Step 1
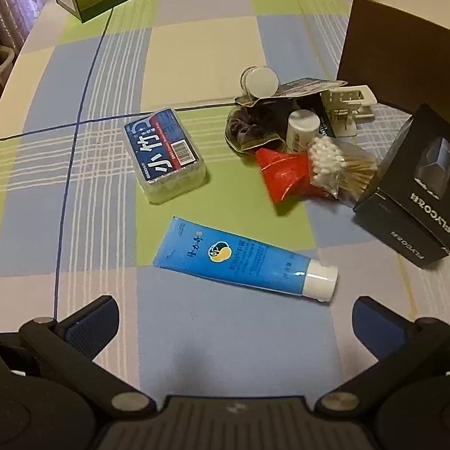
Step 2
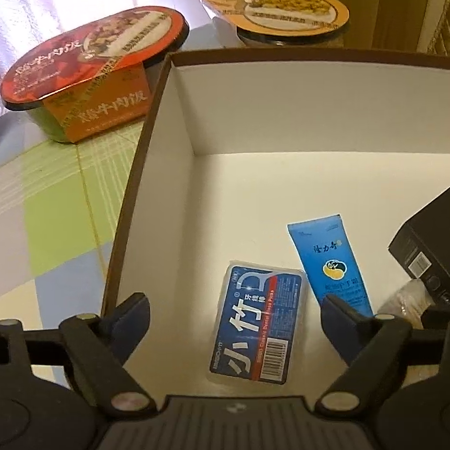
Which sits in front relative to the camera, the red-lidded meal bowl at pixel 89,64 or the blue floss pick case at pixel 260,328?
the blue floss pick case

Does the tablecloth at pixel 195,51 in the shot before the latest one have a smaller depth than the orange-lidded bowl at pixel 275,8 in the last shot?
nope

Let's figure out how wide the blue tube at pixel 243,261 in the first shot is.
approximately 36 millimetres

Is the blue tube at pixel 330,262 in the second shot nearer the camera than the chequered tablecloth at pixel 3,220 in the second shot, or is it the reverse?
the blue tube

